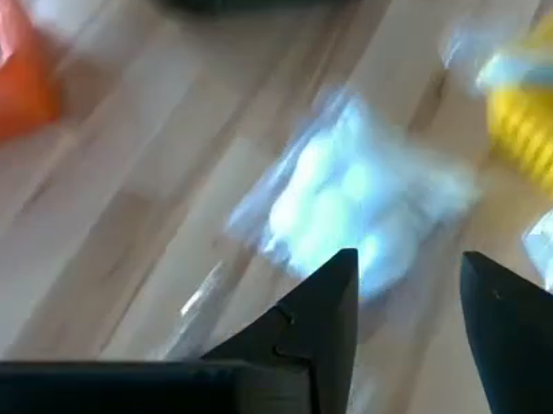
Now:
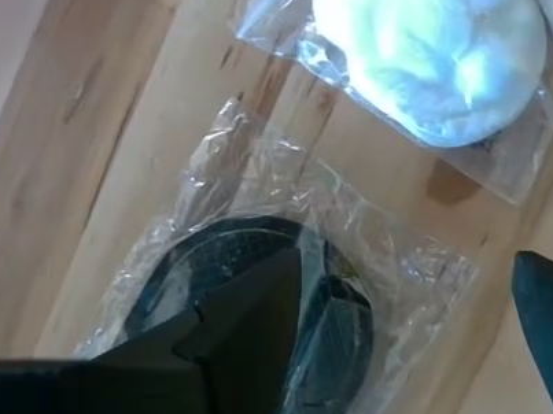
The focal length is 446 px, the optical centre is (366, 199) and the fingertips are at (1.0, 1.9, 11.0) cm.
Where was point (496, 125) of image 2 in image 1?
[388, 280]
